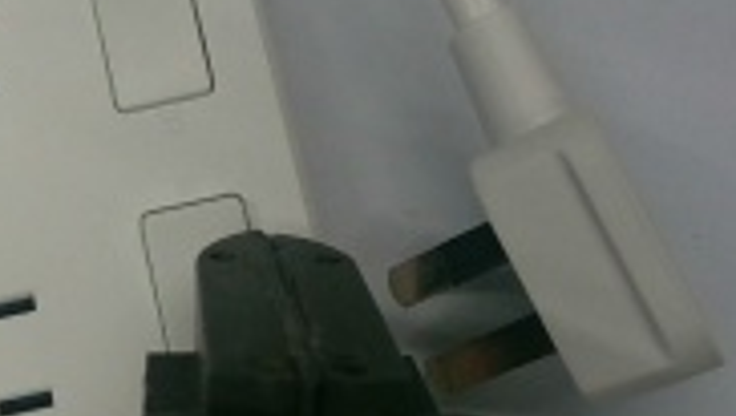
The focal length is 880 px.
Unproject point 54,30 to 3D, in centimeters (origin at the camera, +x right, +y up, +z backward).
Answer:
(-4.3, 2.5, -11.8)

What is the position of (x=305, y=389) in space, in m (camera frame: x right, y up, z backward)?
(-0.006, -0.016, -0.076)

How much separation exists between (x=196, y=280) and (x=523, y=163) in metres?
0.041

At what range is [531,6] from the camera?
0.155m

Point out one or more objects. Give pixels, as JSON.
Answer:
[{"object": "rocker switch", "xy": [192, 260]}]

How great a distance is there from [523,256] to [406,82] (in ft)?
0.156

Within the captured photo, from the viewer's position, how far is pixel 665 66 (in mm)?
155

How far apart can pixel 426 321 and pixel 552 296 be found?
0.032 meters

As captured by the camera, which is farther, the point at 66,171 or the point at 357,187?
the point at 357,187

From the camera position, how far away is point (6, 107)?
0.374ft

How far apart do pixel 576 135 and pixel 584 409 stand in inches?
1.94

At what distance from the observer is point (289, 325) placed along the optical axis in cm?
8.3

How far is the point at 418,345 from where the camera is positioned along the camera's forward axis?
136 mm

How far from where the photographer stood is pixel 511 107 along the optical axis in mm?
122

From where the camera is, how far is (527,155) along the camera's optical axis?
0.111m

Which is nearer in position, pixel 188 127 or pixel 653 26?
pixel 188 127

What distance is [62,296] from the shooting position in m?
0.108
